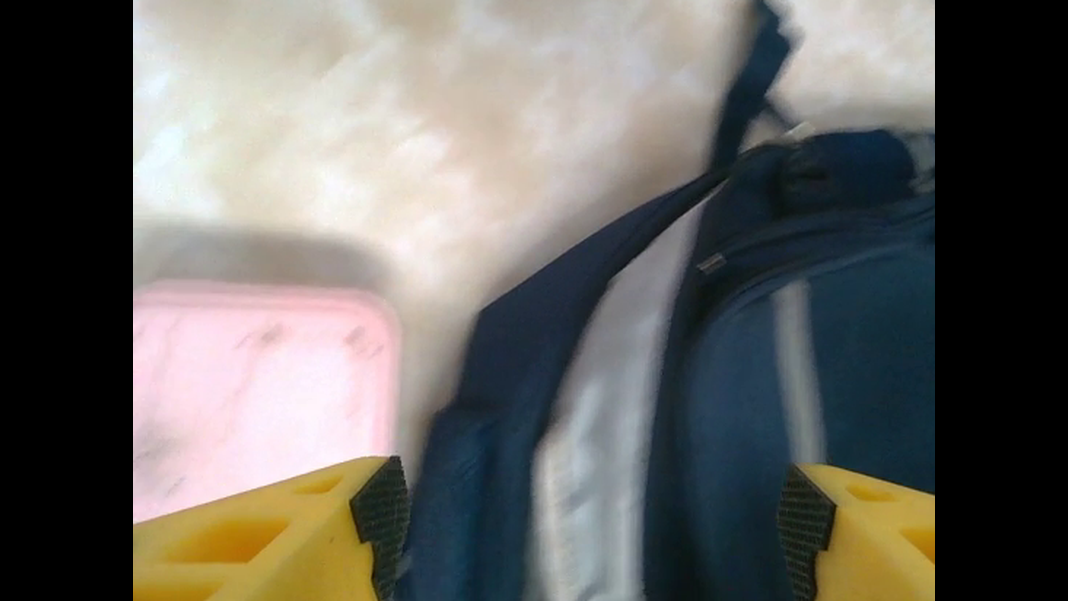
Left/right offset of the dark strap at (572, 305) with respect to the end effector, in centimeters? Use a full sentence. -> In the left-right direction, the dark strap at (572, 305) is displaced from the claw by 0.9cm to the left.
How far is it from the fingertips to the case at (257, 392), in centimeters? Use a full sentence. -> The straight-line distance between the gripper tips and the case at (257, 392) is 15.0cm.
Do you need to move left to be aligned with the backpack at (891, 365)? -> No
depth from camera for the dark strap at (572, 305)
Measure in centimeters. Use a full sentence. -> The dark strap at (572, 305) has a depth from the camera of 22.5cm.
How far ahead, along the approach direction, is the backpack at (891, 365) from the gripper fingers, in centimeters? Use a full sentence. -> Along the tool axis, the backpack at (891, 365) sits beyond the tool tip by 14.0cm.
